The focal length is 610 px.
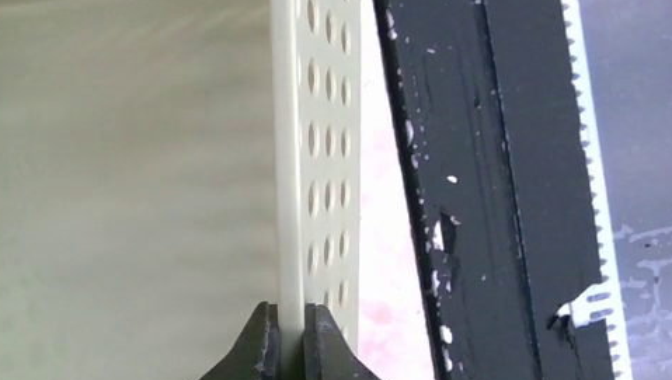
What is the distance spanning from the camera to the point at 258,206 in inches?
9.05

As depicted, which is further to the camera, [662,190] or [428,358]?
[662,190]

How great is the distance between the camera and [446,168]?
37.6 cm

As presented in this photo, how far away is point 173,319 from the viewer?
23.8 centimetres

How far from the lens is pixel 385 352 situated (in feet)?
1.19

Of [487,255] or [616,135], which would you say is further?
[616,135]

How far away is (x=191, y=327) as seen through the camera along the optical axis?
9.30 inches

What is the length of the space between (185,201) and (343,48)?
0.293 feet

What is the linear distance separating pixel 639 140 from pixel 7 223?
14.86 inches

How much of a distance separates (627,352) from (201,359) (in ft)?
0.98

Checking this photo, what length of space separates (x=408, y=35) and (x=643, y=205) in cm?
19.1

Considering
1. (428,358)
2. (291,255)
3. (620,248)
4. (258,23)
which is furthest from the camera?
(620,248)

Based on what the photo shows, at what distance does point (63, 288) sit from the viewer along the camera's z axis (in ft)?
0.82

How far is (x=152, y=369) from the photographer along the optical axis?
0.24 meters

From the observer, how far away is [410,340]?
1.200ft

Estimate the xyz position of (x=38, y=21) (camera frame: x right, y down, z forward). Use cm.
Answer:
(-12.4, -7.0, 25.0)

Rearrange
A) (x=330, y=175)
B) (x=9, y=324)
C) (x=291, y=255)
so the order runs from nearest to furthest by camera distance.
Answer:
(x=291, y=255) < (x=330, y=175) < (x=9, y=324)

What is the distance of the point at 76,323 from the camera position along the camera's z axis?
0.821 ft

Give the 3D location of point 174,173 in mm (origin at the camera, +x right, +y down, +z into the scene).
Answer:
(-64, -7, 238)

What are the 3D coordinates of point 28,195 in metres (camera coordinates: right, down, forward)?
(-0.134, 0.002, 0.255)

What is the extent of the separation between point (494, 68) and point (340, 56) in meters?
0.22

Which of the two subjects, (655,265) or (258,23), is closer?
(258,23)
